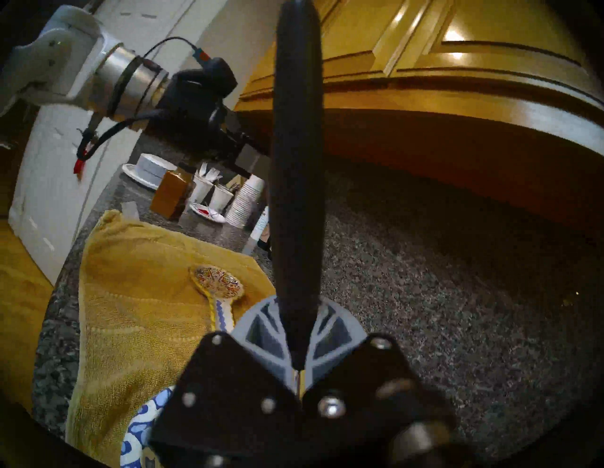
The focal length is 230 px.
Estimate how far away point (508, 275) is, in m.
0.40
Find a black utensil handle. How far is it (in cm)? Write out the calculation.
Position in the image: (295, 164)
Edge pixels: (269, 185), (324, 184)
Size in the image = sqrt((324 - 269)^2 + (185 - 184)^2) = 55 px
True size ≈ 1.8 cm
Distance from the camera = focal length * true size / size in the image = 230 * 1.8 / 55 = 7.5 cm
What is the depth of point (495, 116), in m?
0.26
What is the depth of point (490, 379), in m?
0.36
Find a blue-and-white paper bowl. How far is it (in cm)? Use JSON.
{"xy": [137, 424], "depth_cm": 12.1}
